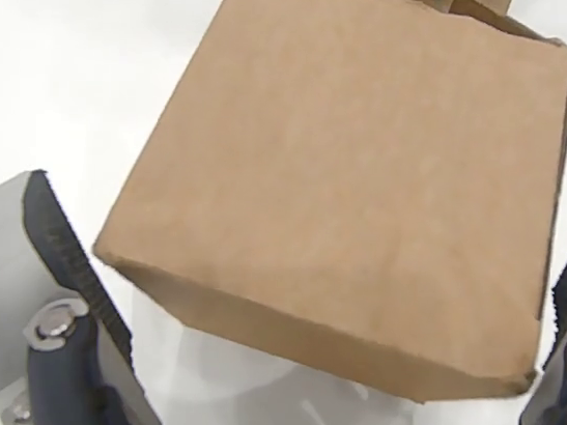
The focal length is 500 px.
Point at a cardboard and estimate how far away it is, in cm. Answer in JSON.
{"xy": [342, 190], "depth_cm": 9.2}
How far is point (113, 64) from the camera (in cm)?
19.7
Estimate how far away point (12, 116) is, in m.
0.184
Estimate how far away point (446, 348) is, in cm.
8.4
